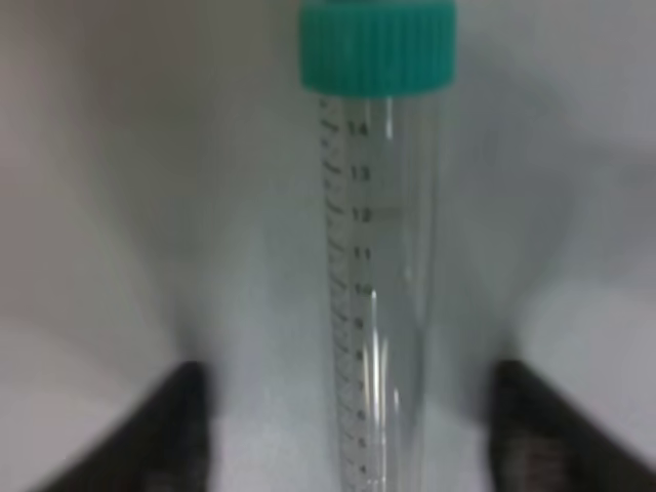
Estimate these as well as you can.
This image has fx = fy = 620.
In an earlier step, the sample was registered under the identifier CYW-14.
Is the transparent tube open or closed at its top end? The tube is closed at its top end.
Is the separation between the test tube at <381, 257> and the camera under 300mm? Yes
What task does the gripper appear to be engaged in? Apparently approaching a tube to grasp it
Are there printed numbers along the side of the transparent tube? Yes, there are.
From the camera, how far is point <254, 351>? 133mm
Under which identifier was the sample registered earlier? The sample was registered under the identifier CYW-14.
